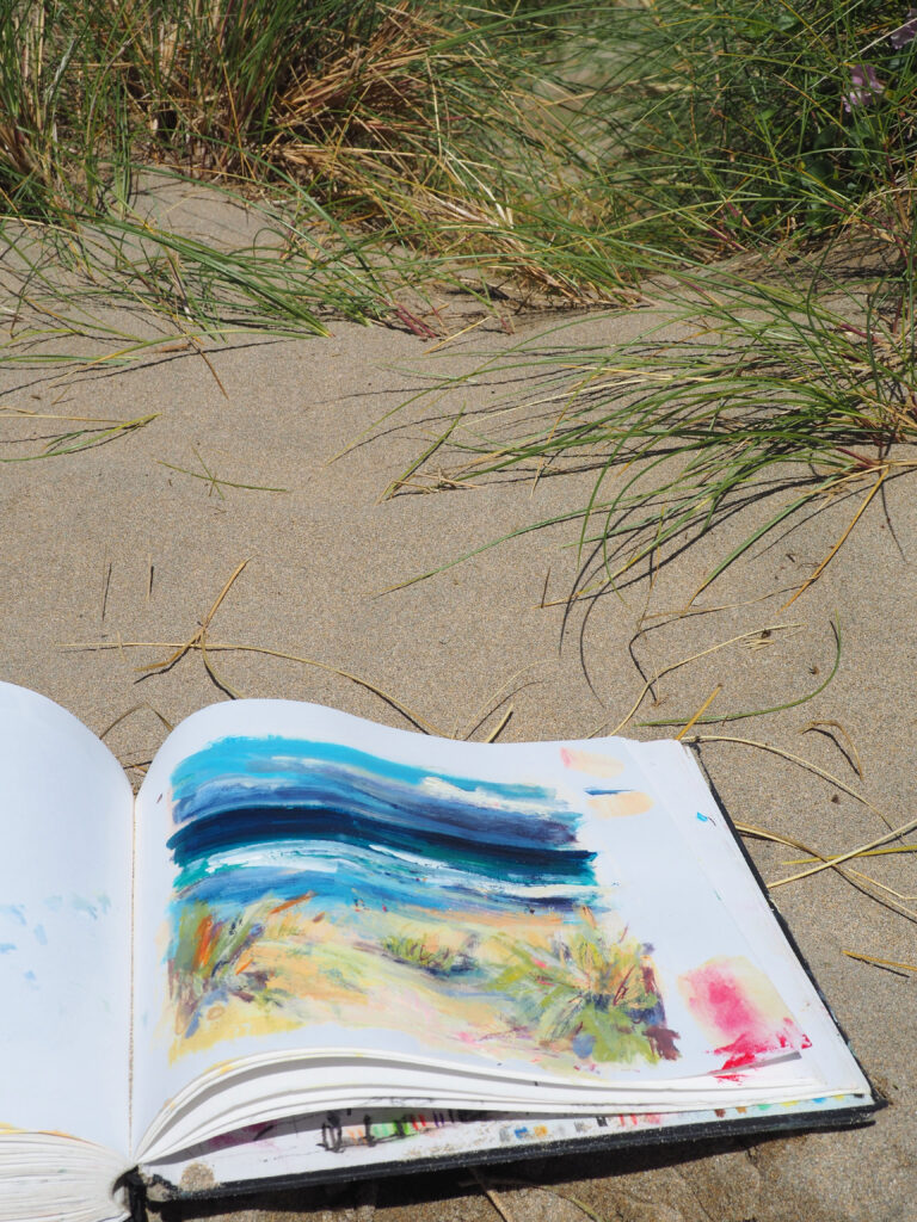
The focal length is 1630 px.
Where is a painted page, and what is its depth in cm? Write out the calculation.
Position in the image: (438, 917)
Opposite edges: (140, 858), (810, 989)
Size in pixels = sqrt((810 - 140)^2 + (989 - 858)^2) = 683 px
Actual size ≈ 21.1 cm
Depth = focal length * actual size / size in pixels = 1630 * 21.1 / 683 = 50.4 cm
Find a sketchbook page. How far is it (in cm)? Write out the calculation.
Position in the image: (443, 1140)
Opposite edges: (140, 1170), (854, 1106)
Size in pixels = sqrt((854 - 140)^2 + (1170 - 1106)^2) = 717 px
Actual size ≈ 20.4 cm
Depth = focal length * actual size / size in pixels = 1630 * 20.4 / 717 = 46.4 cm
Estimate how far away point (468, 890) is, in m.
0.518
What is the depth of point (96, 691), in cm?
63.0
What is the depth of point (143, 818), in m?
0.535
